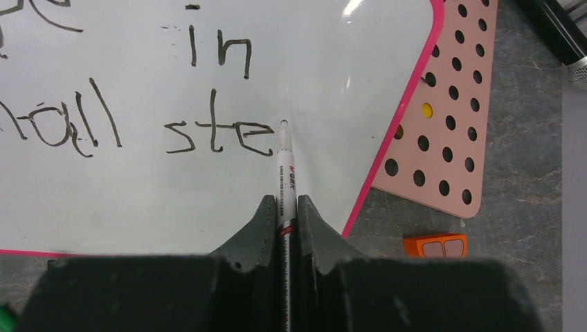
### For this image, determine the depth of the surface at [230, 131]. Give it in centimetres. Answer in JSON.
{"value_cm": 20.8}

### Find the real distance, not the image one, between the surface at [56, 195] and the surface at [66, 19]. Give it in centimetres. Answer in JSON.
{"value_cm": 14.7}

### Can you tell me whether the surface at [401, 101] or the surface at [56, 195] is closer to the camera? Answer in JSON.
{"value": "surface at [401, 101]"}

